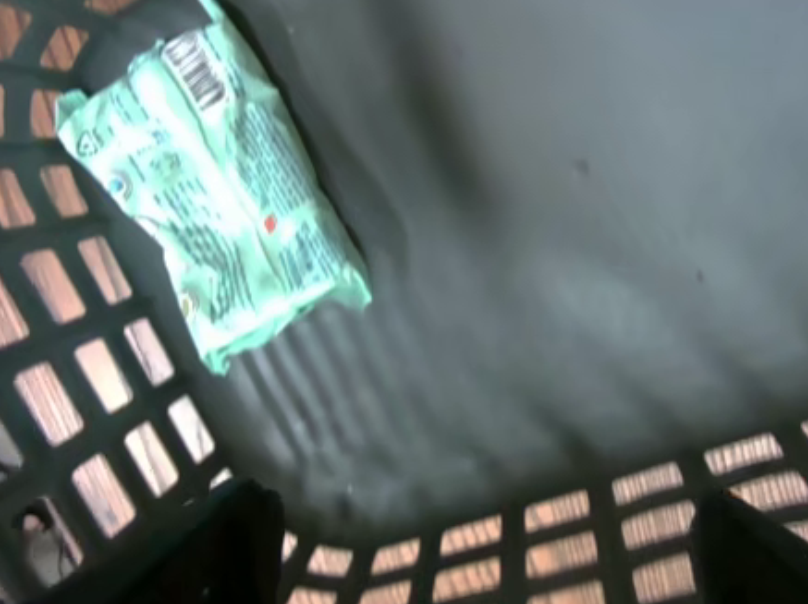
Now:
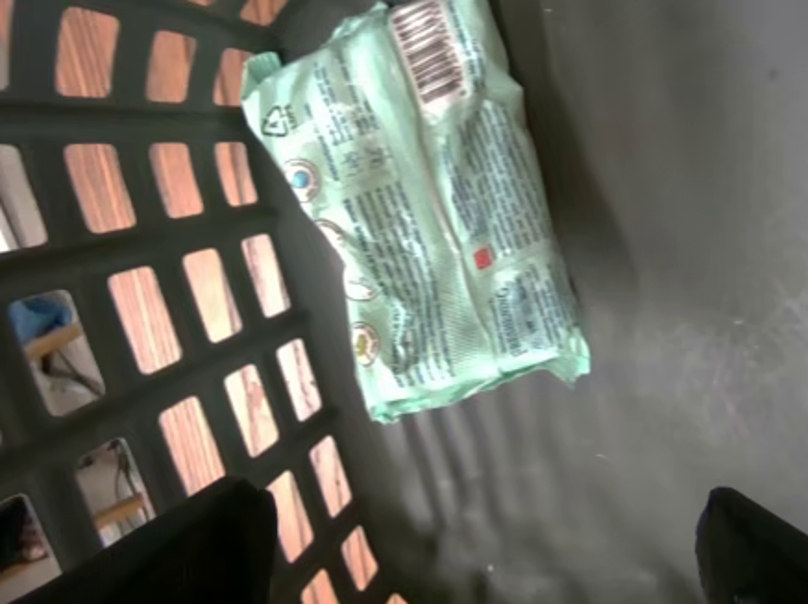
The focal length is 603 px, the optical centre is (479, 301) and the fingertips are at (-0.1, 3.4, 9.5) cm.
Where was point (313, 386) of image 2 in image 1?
[164, 357]
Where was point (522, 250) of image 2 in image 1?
[294, 211]
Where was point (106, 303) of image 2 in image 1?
out of view
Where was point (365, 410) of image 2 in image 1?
[204, 365]
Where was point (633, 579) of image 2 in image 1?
[457, 467]
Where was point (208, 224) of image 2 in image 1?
[41, 231]
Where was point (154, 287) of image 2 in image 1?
out of view
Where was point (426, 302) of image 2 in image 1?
[232, 265]
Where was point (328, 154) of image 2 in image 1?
[134, 162]
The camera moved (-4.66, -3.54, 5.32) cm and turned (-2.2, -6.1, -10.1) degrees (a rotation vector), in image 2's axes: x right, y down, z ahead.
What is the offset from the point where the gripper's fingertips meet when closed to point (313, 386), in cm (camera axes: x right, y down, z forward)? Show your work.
Same point in image 1: (164, 357)
Lens distortion: small
Without the rotation = (164, 357) rotated by (2.2, 6.1, 10.1) degrees = (239, 284)
Parallax in y = 284 − 386 = -102 px
Pixels from centre = 284 − 301 = -17 px
Depth = (focal length × move down − pixels from centre × move ahead) / parallax = (603 × (-3.54) − (-17) × 5.32) / (-102) = (-2134.62 − (-90.44)) / (-102) = -2044.18 / (-102) = 20.0 cm
Right of the camera = (x − centre x) × depth / focal length = (313 − 479) × 20.0 / 603 = -5.5 cm
Down from the camera = (y − centre y) × depth / focal length = (386 − 301) × 20.0 / 603 = 2.8 cm
Offset = (right, down, depth) − fingertips = (-5.5, 2.8, 20.0) − (-0.1, 3.4, 9.5) = (-5.4, -0.6, 10.5) cm
Would the fingertips close on that exact spot? no
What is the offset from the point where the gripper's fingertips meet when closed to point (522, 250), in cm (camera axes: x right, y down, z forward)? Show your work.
Same point in image 1: (294, 211)
Lens distortion: small
Without the rotation = (294, 211) rotated by (2.2, 6.1, 10.1) degrees = (381, 165)
Parallax in x = 381 − 522 = -141 px
Pixels from centre = 381 − 479 = -98 px
Depth = (focal length × move right − pixels from centre × move ahead) / parallax = (603 × (-4.66) − (-98) × 5.32) / (-141) = (-2809.98 − (-521.36)) / (-141) = -2288.62 / (-141) = 16.2 cm
Right of the camera = (x − centre x) × depth / focal length = (522 − 479) × 16.2 / 603 = 1.2 cm
Down from the camera = (y − centre y) × depth / focal length = (250 − 301) × 16.2 / 603 = -1.4 cm
Offset = (right, down, depth) − fingertips = (1.2, -1.4, 16.2) − (-0.1, 3.4, 9.5) = (1.3, -4.8, 6.7) cm
Would the fingertips close on that exact spot? no
